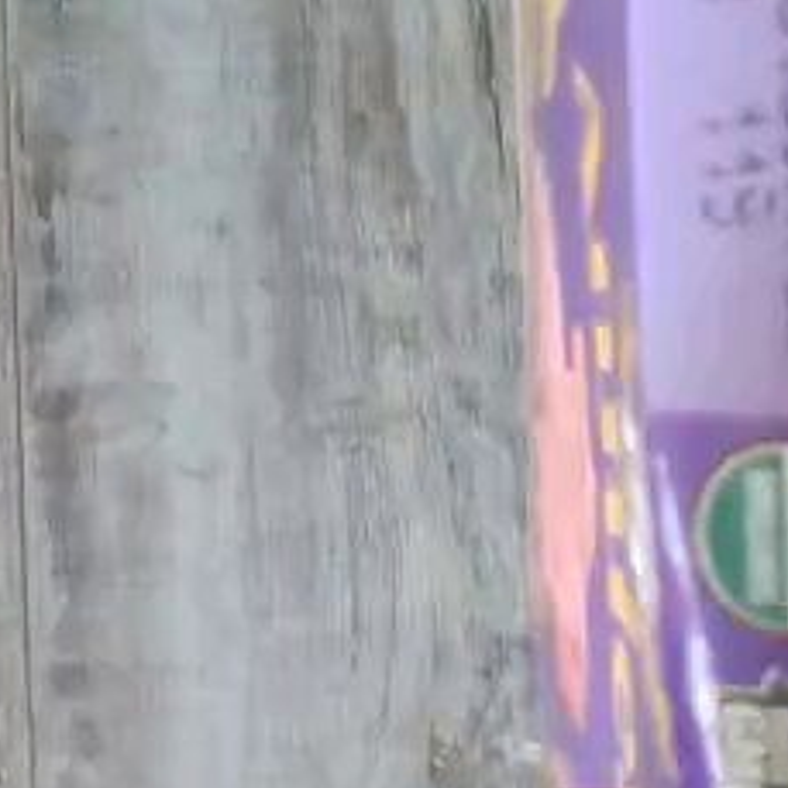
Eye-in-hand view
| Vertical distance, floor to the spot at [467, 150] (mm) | 0 |
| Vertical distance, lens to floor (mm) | 386 |
